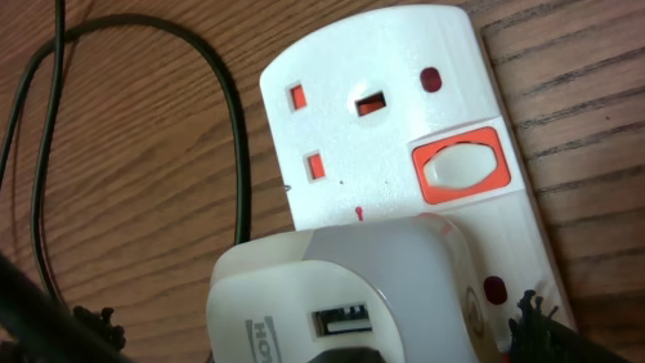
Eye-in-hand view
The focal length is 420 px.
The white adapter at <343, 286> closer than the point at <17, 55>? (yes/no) yes
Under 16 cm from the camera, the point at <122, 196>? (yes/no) no
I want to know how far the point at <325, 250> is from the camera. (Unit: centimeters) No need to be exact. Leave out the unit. 9
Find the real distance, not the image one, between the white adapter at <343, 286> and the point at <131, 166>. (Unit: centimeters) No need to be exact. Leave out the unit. 17
